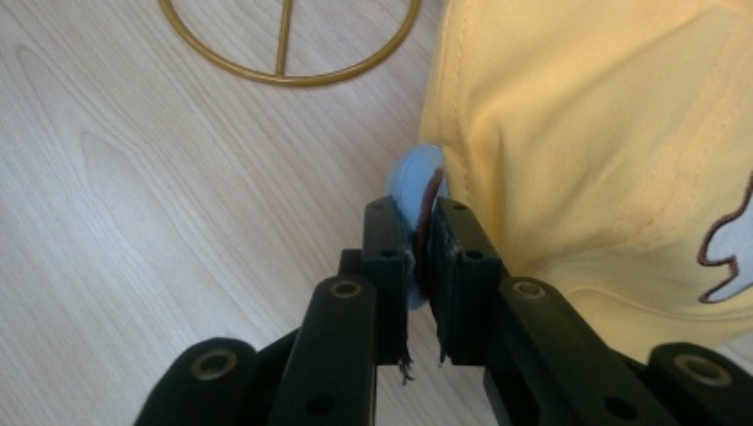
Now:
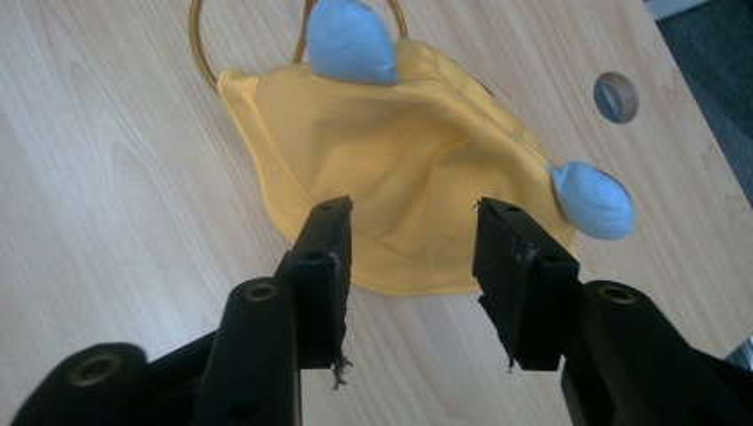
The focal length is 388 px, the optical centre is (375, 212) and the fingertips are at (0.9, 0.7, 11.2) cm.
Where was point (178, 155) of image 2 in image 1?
[162, 133]
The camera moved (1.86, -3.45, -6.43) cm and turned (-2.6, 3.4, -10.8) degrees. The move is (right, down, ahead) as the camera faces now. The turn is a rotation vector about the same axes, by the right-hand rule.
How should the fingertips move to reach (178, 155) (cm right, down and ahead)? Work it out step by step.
Same point in image 1: (162, 133)
Lens distortion: small
Without the rotation = (162, 133) rotated by (2.6, -3.4, 10.8) degrees = (150, 69)
Disparity in y = 69 - 155 = -86 px
Pixels from centre = 69 - 212 = -143 px
Depth = (focal length * move down - pixels from centre * move ahead) / disparity = (388 * (-3.45) - (-143) * (-6.43)) / (-86) = (-1338.6 - 919.49) / (-86) = -2258.09 / (-86) = 26.3 cm
Right of the camera ~ -13.5 cm
Down from the camera ~ -3.9 cm
Offset = (right, down, depth) - fingertips = (-13.5, -3.9, 26.3) - (0.9, 0.7, 11.2) = (-14.4, -4.6, 15.1) cm
Would the fingertips close on that exact spot? no
